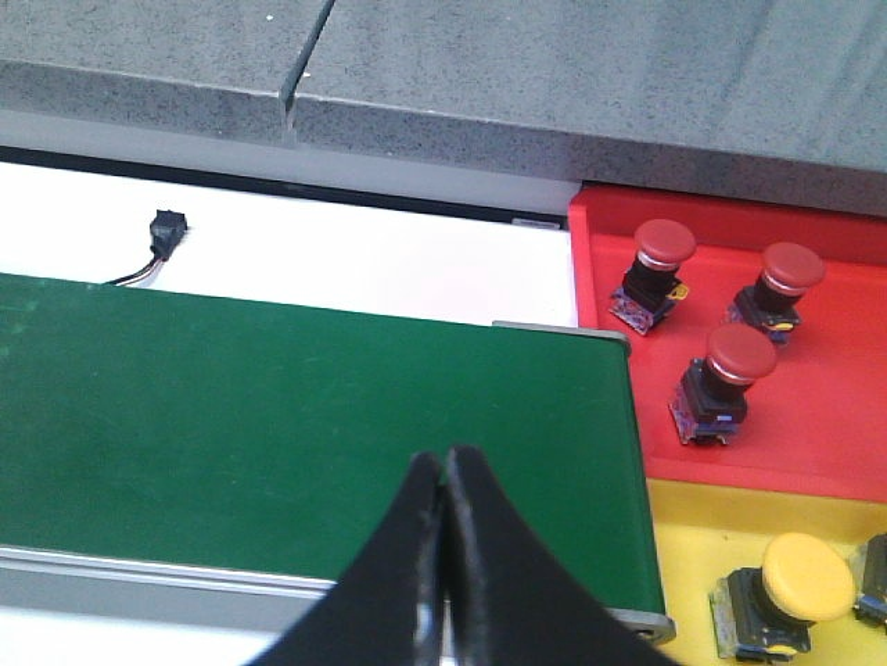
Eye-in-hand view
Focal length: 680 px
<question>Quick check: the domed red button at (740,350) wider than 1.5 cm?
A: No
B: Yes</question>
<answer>B</answer>
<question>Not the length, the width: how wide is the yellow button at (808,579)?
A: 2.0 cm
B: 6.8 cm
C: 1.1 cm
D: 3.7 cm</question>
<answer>D</answer>
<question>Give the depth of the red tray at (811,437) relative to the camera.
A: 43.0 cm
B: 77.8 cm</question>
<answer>A</answer>
